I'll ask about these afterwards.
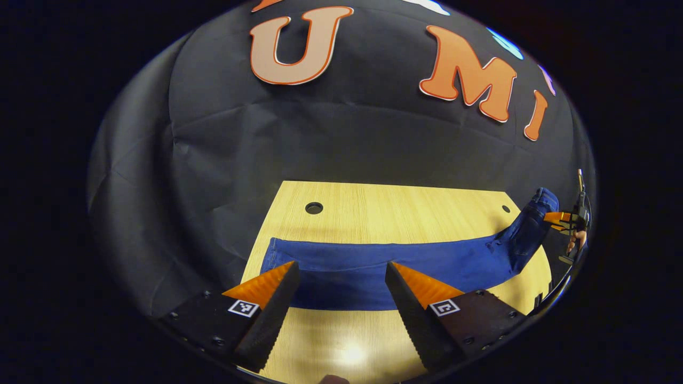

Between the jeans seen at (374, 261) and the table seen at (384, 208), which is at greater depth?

Depth comparison of the jeans seen at (374, 261) and the table seen at (384, 208): the farther is the table.

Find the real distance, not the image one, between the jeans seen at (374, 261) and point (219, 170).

The distance from the jeans seen at (374, 261) to point (219, 170) is 54.0 centimetres.

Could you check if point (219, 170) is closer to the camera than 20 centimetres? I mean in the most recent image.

Nope

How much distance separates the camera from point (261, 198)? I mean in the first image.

From the lens, point (261, 198) is about 58.1 centimetres away.

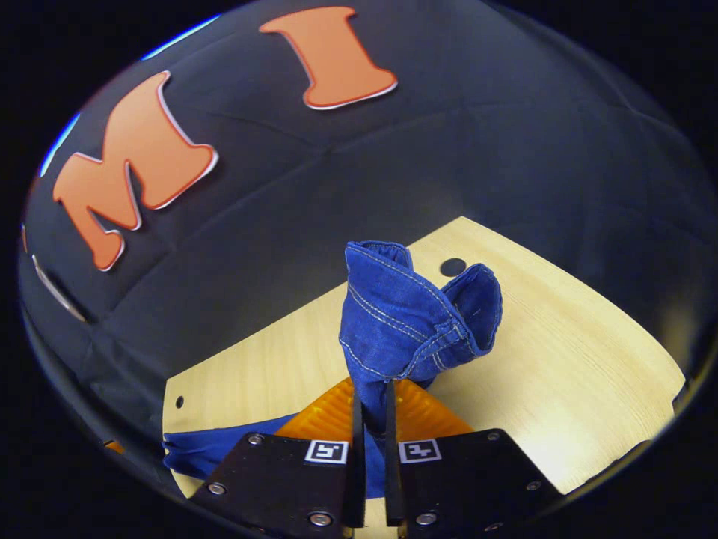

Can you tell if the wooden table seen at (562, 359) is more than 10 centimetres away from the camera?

Yep

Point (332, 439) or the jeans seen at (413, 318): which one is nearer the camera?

From the camera's viewpoint, the closer of point (332, 439) and the jeans seen at (413, 318) is point (332, 439).

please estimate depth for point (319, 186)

In camera coordinates, point (319, 186) has a depth of 37.8 centimetres.

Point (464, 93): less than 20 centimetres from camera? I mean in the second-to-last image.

Nope

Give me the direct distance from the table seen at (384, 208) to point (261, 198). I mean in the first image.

The segment joining the table seen at (384, 208) and point (261, 198) has a length of 43.3 centimetres.

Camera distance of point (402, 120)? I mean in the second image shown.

From the lens, point (402, 120) is about 33.4 centimetres away.

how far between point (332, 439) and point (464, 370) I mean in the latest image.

A string stretched from point (332, 439) to point (464, 370) would measure 27.0 centimetres.

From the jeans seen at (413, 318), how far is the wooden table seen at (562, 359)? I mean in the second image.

The 3D distance between the jeans seen at (413, 318) and the wooden table seen at (562, 359) comes to 29.0 centimetres.

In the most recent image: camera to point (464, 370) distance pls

The camera is separated from point (464, 370) by 27.7 centimetres.

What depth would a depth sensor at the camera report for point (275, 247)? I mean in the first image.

The camera sees point (275, 247) at a depth of 34.5 centimetres.

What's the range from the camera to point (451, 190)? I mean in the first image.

Seen from the camera, point (451, 190) lies at a depth of 59.9 centimetres.

